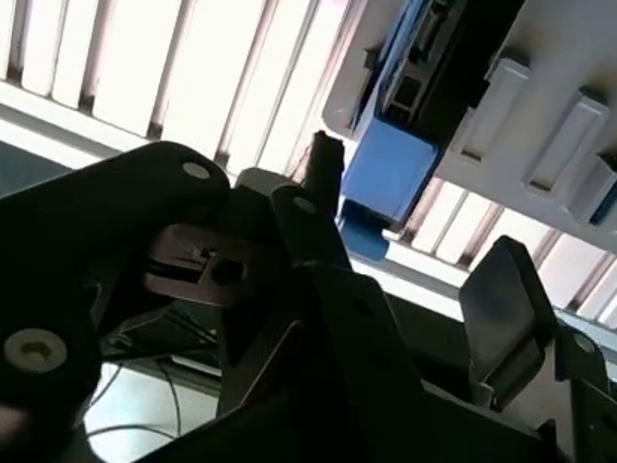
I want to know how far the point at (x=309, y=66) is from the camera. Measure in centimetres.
~32.2 cm

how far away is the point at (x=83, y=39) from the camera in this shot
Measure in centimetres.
~33.2 cm

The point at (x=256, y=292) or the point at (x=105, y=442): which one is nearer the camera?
The point at (x=256, y=292)

